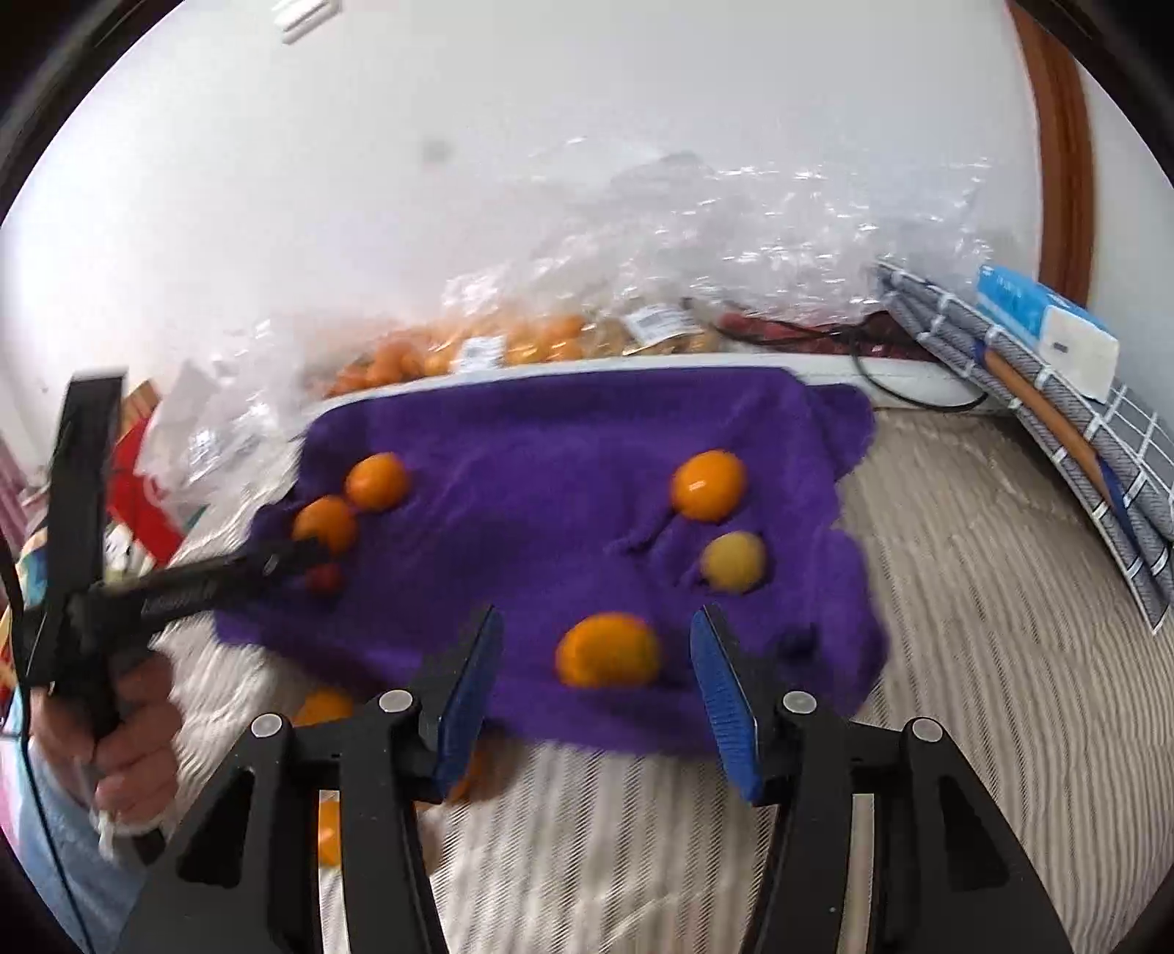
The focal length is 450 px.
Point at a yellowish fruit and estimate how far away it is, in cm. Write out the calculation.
Location: (735, 558)
Edges: (733, 531), (733, 593)
Size in pixels = 593 − 531 = 62 px
Real size ≈ 2.5 cm
Distance from the camera = focal length × real size ÷ size in pixels = 450 × 2.5 ÷ 62 = 18.1 cm
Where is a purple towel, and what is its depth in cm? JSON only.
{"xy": [536, 508], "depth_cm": 24.7}
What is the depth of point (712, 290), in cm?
30.0
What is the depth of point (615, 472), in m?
0.252
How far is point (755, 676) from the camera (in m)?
0.081
